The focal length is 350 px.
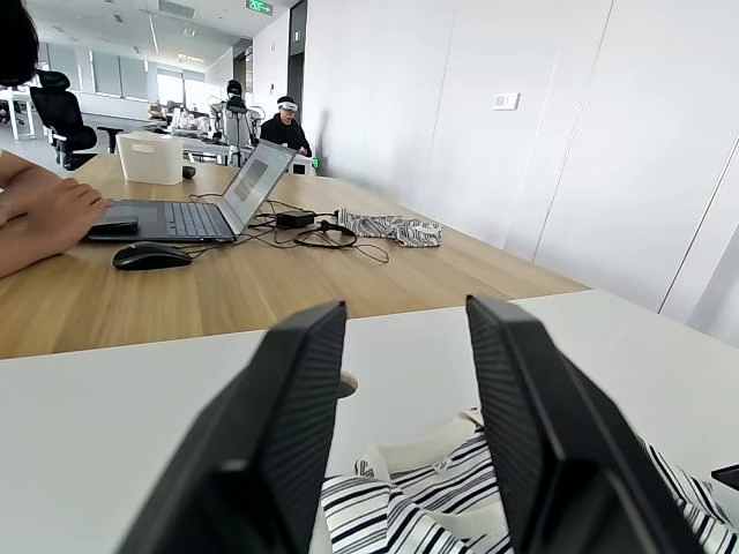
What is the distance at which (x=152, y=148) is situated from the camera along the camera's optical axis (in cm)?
107.0

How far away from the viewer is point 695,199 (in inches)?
41.94

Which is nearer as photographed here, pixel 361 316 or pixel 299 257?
pixel 361 316

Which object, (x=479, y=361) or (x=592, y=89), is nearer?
(x=479, y=361)

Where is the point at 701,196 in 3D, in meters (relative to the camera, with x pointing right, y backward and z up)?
(0.963, -1.052, 0.297)

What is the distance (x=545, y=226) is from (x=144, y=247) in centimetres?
142.0

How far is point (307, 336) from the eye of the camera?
0.075 m

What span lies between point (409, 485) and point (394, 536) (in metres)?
0.064

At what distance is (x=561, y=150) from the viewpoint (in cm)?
139.2

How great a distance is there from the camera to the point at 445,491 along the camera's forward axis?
281mm

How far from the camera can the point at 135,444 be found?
28.6 centimetres

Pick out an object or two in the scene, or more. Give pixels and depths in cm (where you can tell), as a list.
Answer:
- long wooden desk (380, 278): 70.6 cm
- laptop (215, 204)
- black swivel chair (64, 105)

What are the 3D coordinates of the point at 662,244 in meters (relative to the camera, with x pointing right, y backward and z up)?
(0.910, -1.145, 0.166)

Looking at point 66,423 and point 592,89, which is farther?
point 592,89

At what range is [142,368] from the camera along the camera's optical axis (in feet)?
1.161

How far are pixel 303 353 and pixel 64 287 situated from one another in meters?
0.565

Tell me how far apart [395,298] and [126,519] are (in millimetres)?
459

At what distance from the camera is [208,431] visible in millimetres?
57
